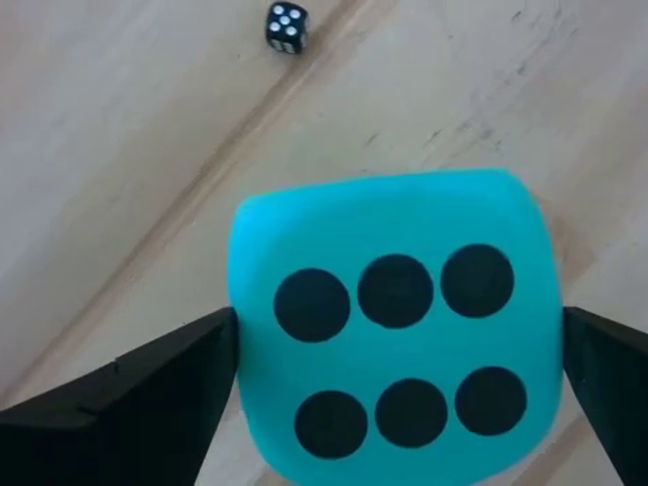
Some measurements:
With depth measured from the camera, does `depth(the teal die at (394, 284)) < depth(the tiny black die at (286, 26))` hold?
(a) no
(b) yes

b

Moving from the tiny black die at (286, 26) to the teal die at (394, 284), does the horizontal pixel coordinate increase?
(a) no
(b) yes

b

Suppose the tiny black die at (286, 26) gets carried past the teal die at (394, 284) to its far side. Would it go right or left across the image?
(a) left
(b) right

b

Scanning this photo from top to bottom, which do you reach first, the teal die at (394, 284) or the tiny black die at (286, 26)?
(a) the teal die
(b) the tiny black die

b

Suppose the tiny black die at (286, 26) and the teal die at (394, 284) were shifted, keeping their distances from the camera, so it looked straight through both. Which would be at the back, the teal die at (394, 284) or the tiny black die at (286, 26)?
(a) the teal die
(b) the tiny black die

b

